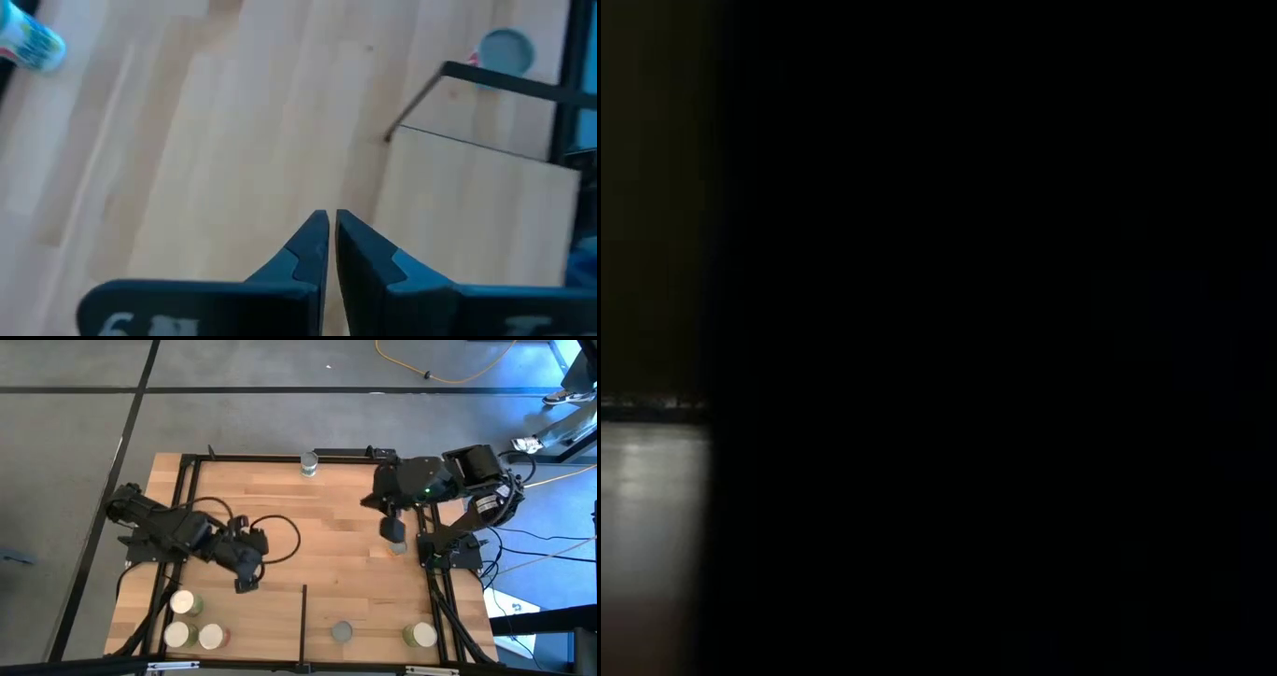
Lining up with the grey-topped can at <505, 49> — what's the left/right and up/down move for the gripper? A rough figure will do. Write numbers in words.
Right twenty-four centimetres, up seven centimetres.
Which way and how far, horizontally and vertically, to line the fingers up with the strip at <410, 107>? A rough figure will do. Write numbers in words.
Right nine centimetres, up two centimetres.
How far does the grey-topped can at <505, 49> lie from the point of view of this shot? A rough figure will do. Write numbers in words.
Thirty-six centimetres.
